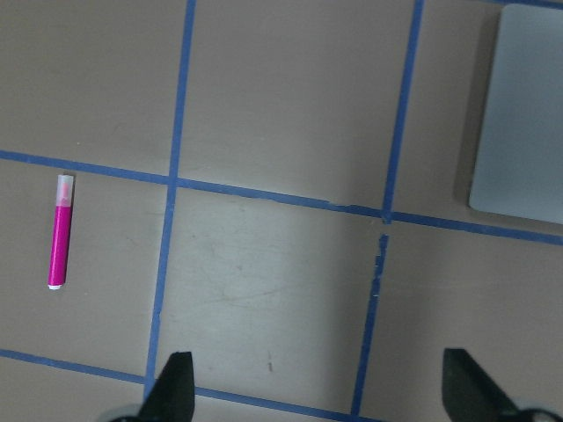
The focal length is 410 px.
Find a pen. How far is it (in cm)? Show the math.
Pixel: (63, 210)
Opposite edges: (55, 290), (66, 175)
Size in the image = √((66 - 55)² + (290 - 175)²) = 116 px
Actual size ≈ 13.5 cm
Depth = focal length × actual size / size in the image = 410 × 13.5 / 116 = 47.7 cm
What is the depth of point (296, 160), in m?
0.447
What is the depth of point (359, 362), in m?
0.463
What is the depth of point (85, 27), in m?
0.449
